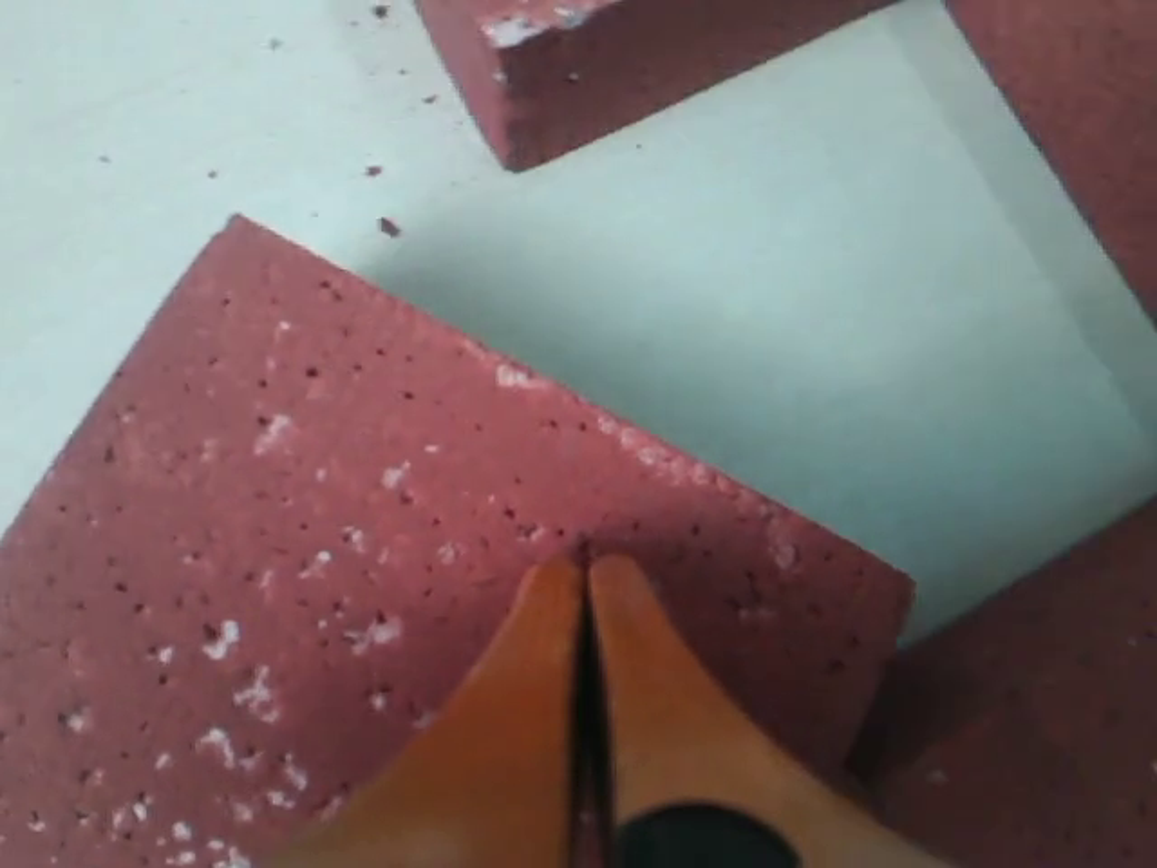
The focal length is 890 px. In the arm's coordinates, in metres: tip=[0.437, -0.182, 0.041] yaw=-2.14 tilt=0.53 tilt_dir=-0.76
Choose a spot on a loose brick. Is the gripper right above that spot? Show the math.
Loose brick: at (364, 599)
Spot straight below the gripper: (553, 601)
Offset right in the picture ≈ -0.030 m
Offset up in the picture ≈ 0.004 m
Picture right, in the arm's axes = (cos(yaw), sin(yaw)) = (cos(-2.14), sin(-2.14)) = (-0.539, -0.842)
Picture up, in the arm's axes = (-sin(yaw), cos(yaw)) = (0.842, -0.539)
Move = offset right × picture right + offset up × picture up = -0.030 × (-0.539, -0.842) + 0.004 × (0.842, -0.539) = (0.020, 0.023) m
New position = tip + move = (0.437, -0.182) + (0.020, 0.023) = (0.457, -0.159) m
Length of the move = √(0.020² + 0.023²) = 0.030 m
Lined up (within 0.02 m)? 0.030 ≥ 0.02, so no
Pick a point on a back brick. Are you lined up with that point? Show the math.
Back brick: at (615, 55)
Spot straight below the gripper: (553, 601)
Offset right in the picture ≈ 0.010 m
Offset up in the picture ≈ 0.100 m
Picture right, in the arm's axes = (cos(yaw), sin(yaw)) = (cos(-2.14), sin(-2.14)) = (-0.539, -0.842)
Picture up, in the arm's axes = (-sin(yaw), cos(yaw)) = (0.842, -0.539)
Move = offset right × picture right + offset up × picture up = 0.010 × (-0.539, -0.842) + 0.100 × (0.842, -0.539) = (0.079, -0.062) m
New position = tip + move = (0.437, -0.182) + (0.079, -0.062) = (0.516, -0.244) m
Length of the move = √(0.079² + (-0.062)²) = 0.100 m
Lined up (within 0.02 m)? 0.100 ≥ 0.02, so no
